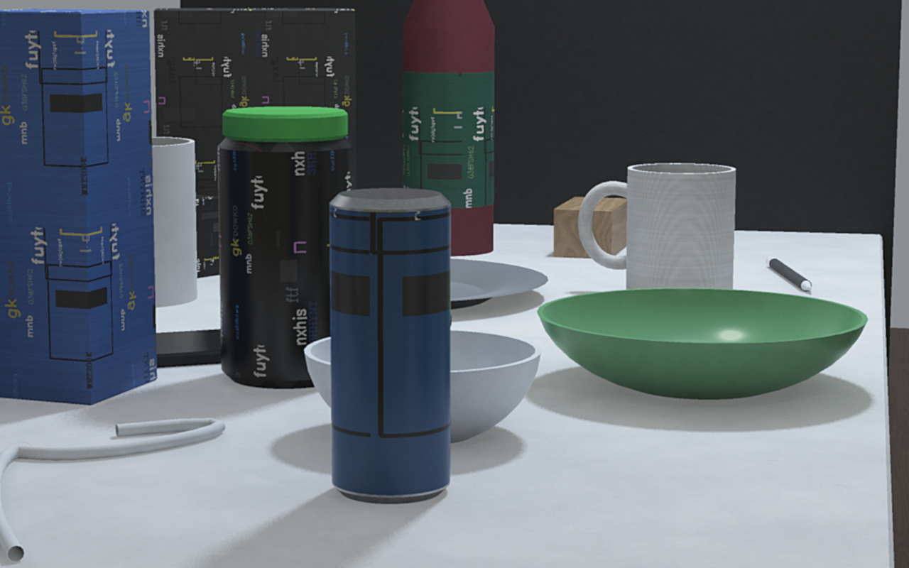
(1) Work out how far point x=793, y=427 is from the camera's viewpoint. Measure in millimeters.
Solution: 1022 millimeters.
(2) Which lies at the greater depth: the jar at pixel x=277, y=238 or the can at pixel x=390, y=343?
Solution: The jar.
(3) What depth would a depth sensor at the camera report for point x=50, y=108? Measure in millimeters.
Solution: 1051 millimeters.
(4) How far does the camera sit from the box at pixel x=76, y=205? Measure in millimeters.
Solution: 1054 millimeters.
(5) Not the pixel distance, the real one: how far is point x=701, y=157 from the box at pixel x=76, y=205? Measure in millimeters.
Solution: 862 millimeters.
